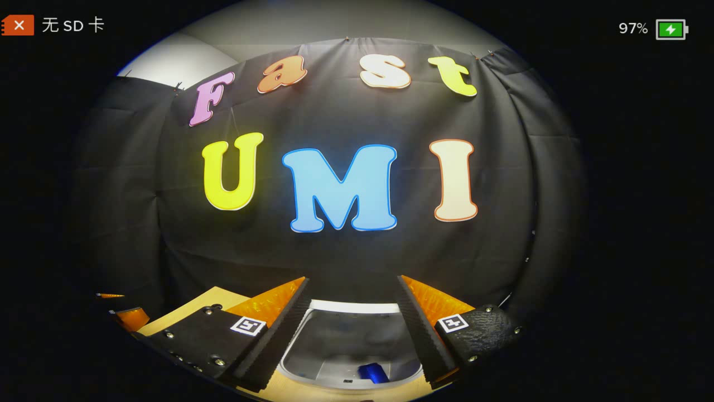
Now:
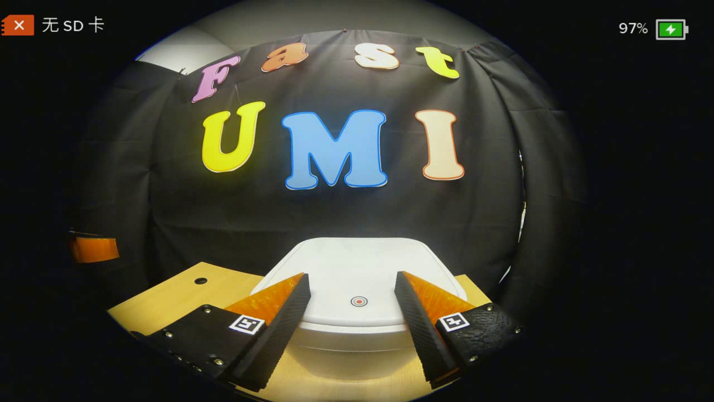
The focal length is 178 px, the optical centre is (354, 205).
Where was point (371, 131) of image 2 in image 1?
[380, 170]
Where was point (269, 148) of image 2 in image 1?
[271, 187]
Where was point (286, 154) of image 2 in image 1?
[289, 195]
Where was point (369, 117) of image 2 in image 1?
[378, 154]
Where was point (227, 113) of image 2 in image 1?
[225, 143]
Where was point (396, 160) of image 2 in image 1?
[407, 200]
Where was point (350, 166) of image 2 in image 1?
[357, 210]
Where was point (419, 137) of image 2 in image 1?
[433, 174]
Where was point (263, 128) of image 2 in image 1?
[263, 164]
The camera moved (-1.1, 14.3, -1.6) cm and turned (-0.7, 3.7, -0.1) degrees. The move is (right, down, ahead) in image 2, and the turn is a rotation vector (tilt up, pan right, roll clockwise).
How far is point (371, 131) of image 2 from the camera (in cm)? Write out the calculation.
Same point in image 1: (380, 170)
Lens distortion: too large to triangulate
Depth ≈ 52.3 cm
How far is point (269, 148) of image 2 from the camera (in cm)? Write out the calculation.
Same point in image 1: (271, 187)
Lens distortion: too large to triangulate
Depth ≈ 52.1 cm
